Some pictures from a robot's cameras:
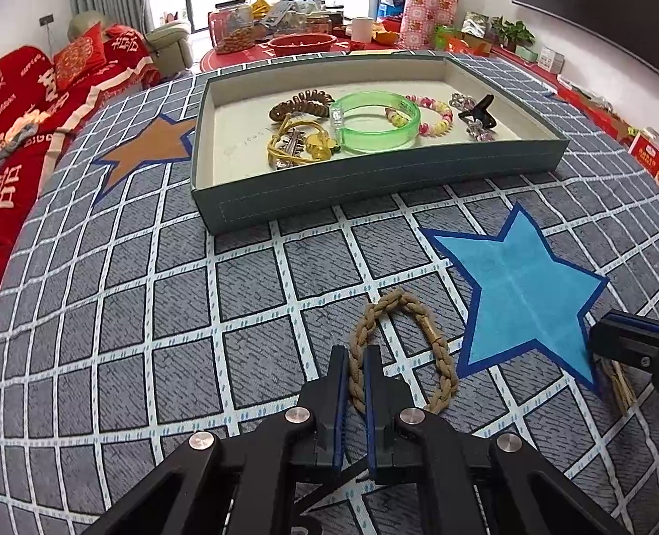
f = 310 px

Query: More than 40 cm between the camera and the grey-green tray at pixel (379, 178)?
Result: No.
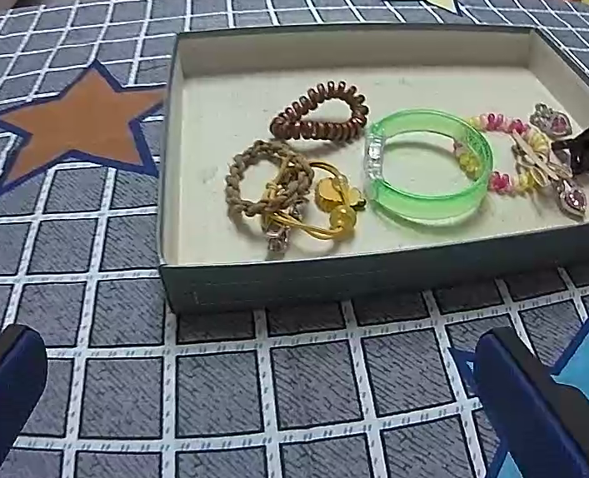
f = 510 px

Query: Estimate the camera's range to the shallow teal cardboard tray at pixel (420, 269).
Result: Around 22.0 cm.
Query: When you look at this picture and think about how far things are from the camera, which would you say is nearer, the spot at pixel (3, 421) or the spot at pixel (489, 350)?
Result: The spot at pixel (3, 421), by the look of it.
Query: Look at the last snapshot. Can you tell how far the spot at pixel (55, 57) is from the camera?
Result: 38.1 cm.
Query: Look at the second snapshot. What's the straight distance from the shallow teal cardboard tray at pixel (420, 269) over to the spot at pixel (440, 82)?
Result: ~19.5 cm
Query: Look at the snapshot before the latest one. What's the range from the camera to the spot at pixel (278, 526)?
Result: That's 4.0 cm.
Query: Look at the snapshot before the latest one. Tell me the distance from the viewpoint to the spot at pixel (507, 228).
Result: The depth is 17.4 cm.
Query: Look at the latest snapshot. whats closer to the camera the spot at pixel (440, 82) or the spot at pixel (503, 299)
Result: the spot at pixel (503, 299)
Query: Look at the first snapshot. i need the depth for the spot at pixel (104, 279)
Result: Roughly 16.0 cm from the viewpoint.
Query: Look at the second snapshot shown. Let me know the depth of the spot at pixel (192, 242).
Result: 25.0 cm, roughly.
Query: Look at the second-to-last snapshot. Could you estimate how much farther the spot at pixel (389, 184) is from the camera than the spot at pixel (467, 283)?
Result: Roughly 3.4 cm farther from the camera.
